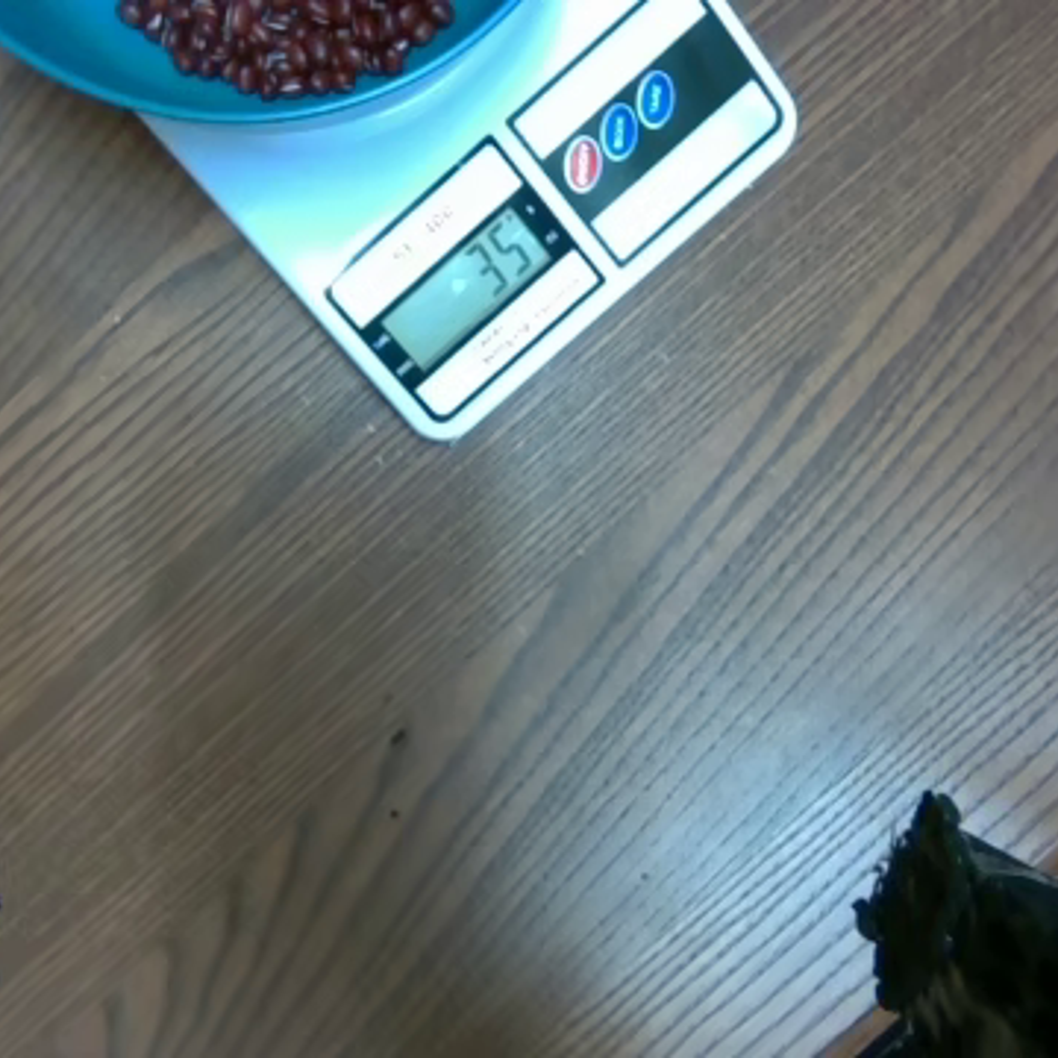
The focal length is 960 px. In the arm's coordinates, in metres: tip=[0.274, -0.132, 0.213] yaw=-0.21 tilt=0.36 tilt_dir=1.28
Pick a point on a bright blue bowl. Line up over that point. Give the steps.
Bright blue bowl: pixel (48, 42)
Spot straight below the gripper: (429, 566)
Offset right in the picture ~ -0.088 m
Offset up in the picture ~ 0.131 m
Picture right, in the arm's axes = (cos(yaw), sin(yaw)) = (cos(-0.21), sin(-0.21)) = (0.978, -0.208)
Picture up, in the arm's axes = (-sin(yaw), cos(yaw)) = (0.208, 0.978)
Move = offset right * picture right + offset up * picture up = -0.088 * (0.978, -0.208) + 0.131 * (0.208, 0.978) = (-0.059, 0.146) m
Target = tip + move = (0.274, -0.132) + (-0.059, 0.146) = (0.215, 0.014) m
Length of the move = sqrt((-0.059)**2 + 0.146**2) = 0.157 m
Lined up before moving (within 0.02 m)? 0.157 >= 0.02, so no
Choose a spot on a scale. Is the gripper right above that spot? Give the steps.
Scale: pixel (459, 210)
Spot straight below the gripper: (429, 566)
Offset right in the picture ~ 0.008 m
Offset up in the picture ~ 0.110 m
Picture right, in the arm's axes = (cos(yaw), sin(yaw)) = (cos(-0.21), sin(-0.21)) = (0.978, -0.208)
Picture up, in the arm's axes = (-sin(yaw), cos(yaw)) = (0.208, 0.978)
Move = offset right * picture right + offset up * picture up = 0.008 * (0.978, -0.208) + 0.110 * (0.208, 0.978) = (0.031, 0.106) m
Target = tip + move = (0.274, -0.132) + (0.031, 0.106) = (0.305, -0.026) m
Length of the move = sqrt(0.031**2 + 0.106**2) = 0.110 m
Lined up (within 0.02 m)? 0.110 >= 0.02, so no
